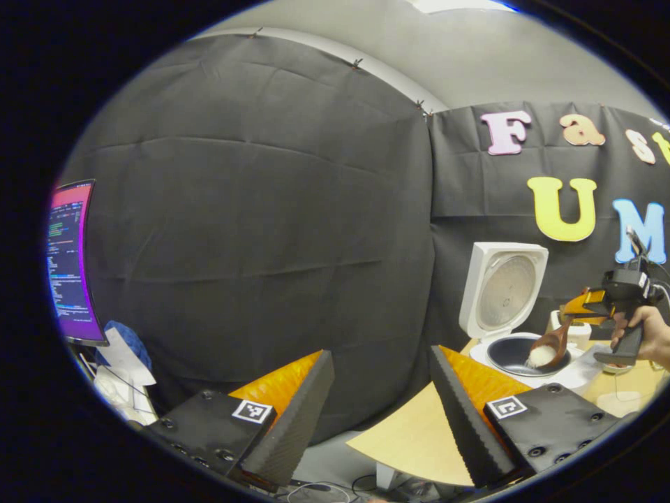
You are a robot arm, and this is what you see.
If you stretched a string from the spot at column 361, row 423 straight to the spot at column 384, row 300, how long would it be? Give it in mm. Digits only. 833
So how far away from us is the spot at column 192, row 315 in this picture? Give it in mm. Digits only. 488
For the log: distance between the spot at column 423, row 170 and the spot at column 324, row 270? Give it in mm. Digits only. 795
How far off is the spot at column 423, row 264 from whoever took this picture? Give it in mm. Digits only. 1036
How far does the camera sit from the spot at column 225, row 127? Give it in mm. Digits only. 477
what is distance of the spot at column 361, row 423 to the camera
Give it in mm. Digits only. 865
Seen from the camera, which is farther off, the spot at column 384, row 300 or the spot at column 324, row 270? spot at column 384, row 300
